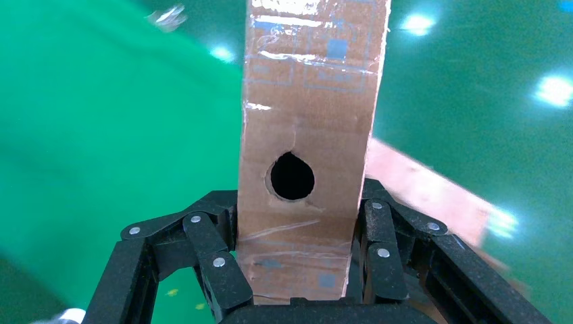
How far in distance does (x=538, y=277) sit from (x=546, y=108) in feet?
1.07

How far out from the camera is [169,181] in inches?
21.68

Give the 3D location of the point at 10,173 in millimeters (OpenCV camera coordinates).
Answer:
(-520, 15, 547)

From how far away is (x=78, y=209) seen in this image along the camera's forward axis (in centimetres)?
54.0

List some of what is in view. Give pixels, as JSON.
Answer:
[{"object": "box", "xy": [310, 100]}]

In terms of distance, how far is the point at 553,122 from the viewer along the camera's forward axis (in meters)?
0.57

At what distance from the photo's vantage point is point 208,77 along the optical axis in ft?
1.89

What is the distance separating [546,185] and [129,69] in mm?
841

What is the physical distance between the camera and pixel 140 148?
55.6cm

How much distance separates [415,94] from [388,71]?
0.07 meters

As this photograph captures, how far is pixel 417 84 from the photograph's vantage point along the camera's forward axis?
1.926 feet

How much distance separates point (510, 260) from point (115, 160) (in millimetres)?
760

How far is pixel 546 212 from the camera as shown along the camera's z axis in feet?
1.82

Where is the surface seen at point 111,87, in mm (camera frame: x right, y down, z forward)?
(-346, -153, 573)

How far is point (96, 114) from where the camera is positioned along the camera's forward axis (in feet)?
1.85
